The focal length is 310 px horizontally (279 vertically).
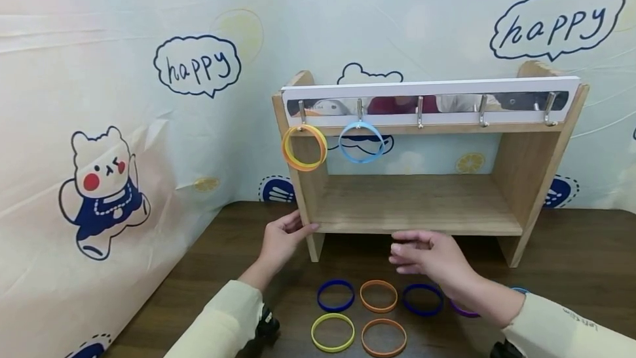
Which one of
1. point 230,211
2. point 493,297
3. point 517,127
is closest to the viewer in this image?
point 493,297

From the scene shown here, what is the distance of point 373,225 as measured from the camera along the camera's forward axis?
1.817ft

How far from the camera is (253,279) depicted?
1.575 ft

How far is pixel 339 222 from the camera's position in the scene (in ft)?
1.875

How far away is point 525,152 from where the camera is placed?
19.19 inches

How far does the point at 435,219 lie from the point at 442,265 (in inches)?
7.68

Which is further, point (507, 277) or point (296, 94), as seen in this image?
point (507, 277)

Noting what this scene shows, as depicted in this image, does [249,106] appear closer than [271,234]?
No

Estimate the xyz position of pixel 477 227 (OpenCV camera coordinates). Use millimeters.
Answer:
(282, 94, 514)

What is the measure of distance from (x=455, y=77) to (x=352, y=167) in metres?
0.298

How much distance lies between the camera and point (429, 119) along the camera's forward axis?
40.4cm

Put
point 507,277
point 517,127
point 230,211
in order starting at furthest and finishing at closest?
point 230,211 → point 507,277 → point 517,127

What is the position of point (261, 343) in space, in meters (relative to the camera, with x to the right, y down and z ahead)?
(-0.086, 0.282, 0.477)

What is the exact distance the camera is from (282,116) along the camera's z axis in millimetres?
444

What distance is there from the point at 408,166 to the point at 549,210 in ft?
1.221

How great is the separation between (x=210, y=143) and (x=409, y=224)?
0.456m

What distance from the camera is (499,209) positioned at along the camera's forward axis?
1.806 feet

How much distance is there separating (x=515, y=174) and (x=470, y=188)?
108 mm

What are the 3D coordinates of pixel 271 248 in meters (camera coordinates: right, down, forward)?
(-0.077, 0.129, 0.522)

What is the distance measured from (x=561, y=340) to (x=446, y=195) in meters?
0.352

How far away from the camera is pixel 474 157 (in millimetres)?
645

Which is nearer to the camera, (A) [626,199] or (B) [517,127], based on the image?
(B) [517,127]

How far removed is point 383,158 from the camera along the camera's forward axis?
688 millimetres
